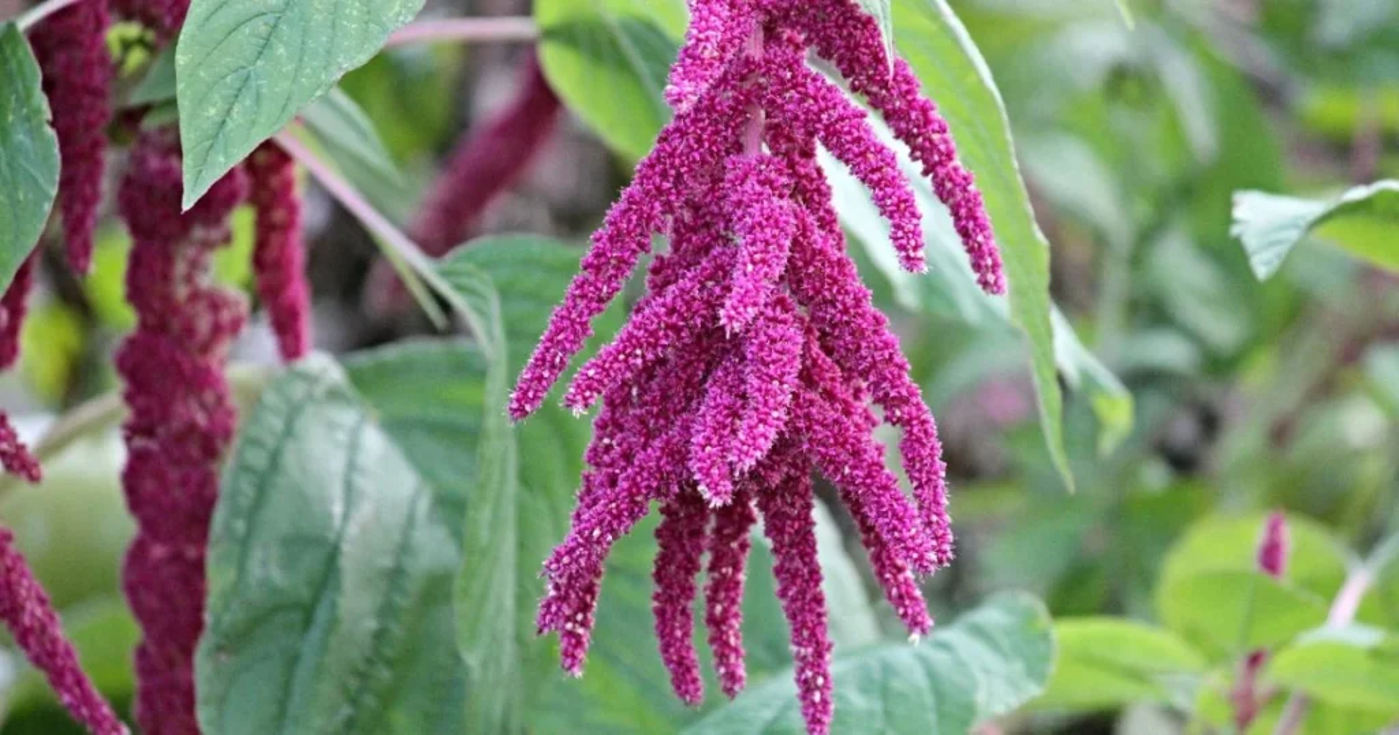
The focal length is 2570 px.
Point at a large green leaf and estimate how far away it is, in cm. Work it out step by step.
Pixel: (917, 681)
Edge pixels: (687, 734), (1054, 644)
Size in the image = sqrt((1054 - 687)^2 + (734 - 644)^2) = 378 px
Actual size ≈ 10.5 cm
Distance = focal length * actual size / size in the image = 2570 * 10.5 / 378 = 71.4 cm
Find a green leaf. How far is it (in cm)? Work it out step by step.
Pixel: (507, 478)
Edge pixels: (499, 731), (523, 235)
Size in the image = sqrt((523 - 499)^2 + (731 - 235)^2) = 497 px
Actual size ≈ 14.5 cm
Distance = focal length * actual size / size in the image = 2570 * 14.5 / 497 = 75.0 cm
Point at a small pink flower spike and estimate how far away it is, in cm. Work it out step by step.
Pixel: (868, 354)
Edge pixels: (793, 161), (951, 556)
Size in the image = sqrt((951 - 793)^2 + (556 - 161)^2) = 425 px
Actual size ≈ 9.7 cm
Distance = focal length * actual size / size in the image = 2570 * 9.7 / 425 = 58.7 cm
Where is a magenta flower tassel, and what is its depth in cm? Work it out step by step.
Pixel: (681, 588)
Edge pixels: (681, 697), (683, 488)
Size in the image = sqrt((683 - 681)^2 + (697 - 488)^2) = 209 px
Actual size ≈ 5.0 cm
Distance = focal length * actual size / size in the image = 2570 * 5.0 / 209 = 61.5 cm
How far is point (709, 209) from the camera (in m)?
0.590
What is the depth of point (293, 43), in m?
0.585
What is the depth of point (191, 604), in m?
0.749
